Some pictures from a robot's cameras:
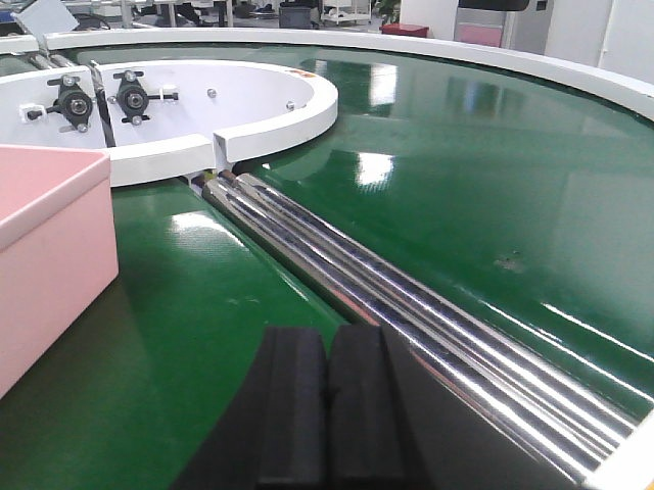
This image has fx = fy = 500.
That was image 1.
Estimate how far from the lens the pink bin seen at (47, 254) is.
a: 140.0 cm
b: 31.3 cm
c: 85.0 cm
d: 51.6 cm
b
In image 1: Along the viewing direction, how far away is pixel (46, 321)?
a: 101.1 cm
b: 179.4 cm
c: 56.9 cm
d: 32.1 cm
d
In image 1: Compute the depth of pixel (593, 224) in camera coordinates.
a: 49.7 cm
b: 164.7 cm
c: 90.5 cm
a
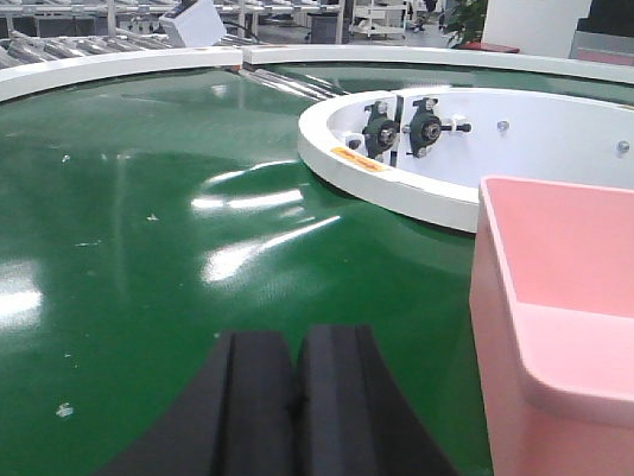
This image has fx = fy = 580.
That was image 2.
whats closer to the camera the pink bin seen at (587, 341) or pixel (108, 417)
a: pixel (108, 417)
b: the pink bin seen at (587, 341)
a
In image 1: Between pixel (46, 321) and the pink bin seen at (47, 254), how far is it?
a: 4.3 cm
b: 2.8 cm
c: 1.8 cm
a
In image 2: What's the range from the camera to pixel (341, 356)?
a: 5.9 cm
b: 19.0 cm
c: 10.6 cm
c
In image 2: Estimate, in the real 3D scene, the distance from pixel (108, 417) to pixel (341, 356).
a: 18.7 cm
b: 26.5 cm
b
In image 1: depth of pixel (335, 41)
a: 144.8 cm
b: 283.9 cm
a
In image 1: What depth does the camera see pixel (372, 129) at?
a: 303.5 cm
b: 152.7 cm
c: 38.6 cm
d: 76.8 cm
d
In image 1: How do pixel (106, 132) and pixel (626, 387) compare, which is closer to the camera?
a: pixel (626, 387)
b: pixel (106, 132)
a
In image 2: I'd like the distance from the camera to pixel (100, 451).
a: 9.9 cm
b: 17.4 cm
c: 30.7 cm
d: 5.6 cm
c
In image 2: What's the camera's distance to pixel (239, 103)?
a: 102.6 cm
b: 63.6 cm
a
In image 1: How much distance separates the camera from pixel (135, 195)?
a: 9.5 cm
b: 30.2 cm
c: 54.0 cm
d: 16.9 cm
c
